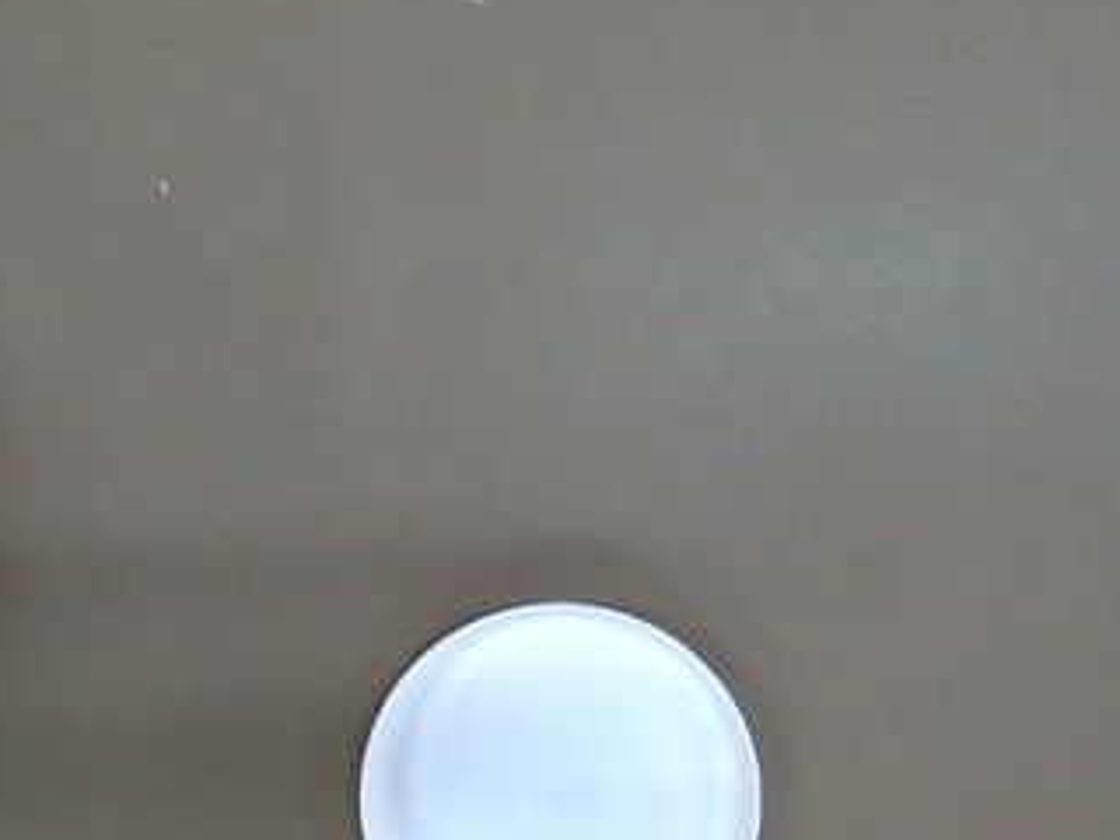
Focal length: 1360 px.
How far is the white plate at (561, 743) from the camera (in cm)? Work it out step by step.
Real size ≈ 18.3 cm
Edges: (362, 799), (757, 799)
Size in the image = 757 - 362 = 395 px
Distance from the camera = focal length × real size / size in the image = 1360 × 18.3 / 395 = 63.0 cm
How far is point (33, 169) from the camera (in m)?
0.62
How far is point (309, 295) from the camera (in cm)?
62.1
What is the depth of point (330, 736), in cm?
63.6
